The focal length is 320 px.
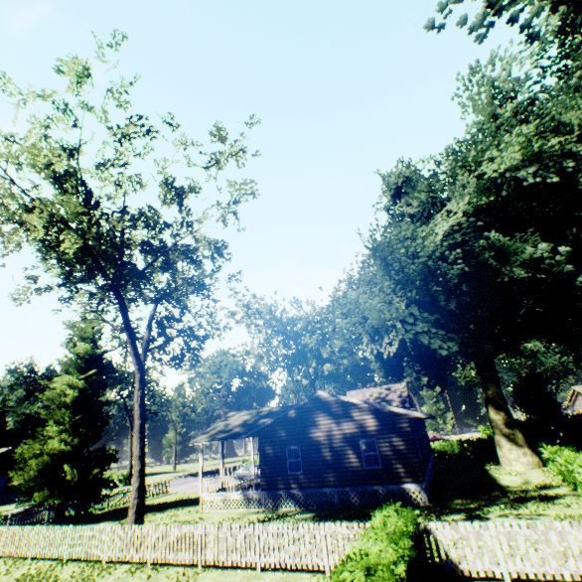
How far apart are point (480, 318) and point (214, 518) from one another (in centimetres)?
2244

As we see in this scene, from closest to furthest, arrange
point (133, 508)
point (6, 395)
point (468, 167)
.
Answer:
point (133, 508) → point (468, 167) → point (6, 395)

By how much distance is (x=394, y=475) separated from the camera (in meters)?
18.2

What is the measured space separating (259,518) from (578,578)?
1480 cm

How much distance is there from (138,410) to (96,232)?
10.6 meters

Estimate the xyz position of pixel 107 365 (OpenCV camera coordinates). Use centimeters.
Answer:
(-1608, 661, 2762)

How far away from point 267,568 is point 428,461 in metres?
19.2

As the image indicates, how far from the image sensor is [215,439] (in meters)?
22.9

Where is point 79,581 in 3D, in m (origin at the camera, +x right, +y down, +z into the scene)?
(-7.76, 10.70, 11.46)

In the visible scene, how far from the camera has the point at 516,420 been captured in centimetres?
3637

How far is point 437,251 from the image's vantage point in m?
18.4

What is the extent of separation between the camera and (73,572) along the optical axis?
12.6m

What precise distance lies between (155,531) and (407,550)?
10784 mm

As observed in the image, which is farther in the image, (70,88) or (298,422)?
(298,422)

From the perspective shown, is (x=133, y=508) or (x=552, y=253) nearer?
(x=133, y=508)

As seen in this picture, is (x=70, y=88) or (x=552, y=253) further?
(x=552, y=253)

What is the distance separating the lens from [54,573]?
12.8 m

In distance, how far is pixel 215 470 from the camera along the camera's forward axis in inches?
2299

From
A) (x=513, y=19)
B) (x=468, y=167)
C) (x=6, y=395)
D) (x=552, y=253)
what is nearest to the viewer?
(x=513, y=19)

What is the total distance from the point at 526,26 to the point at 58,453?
109 ft

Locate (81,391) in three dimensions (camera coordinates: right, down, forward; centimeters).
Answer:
(-1727, 836, 2595)

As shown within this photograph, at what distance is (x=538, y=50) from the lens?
1010 inches

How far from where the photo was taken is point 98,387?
2666 cm
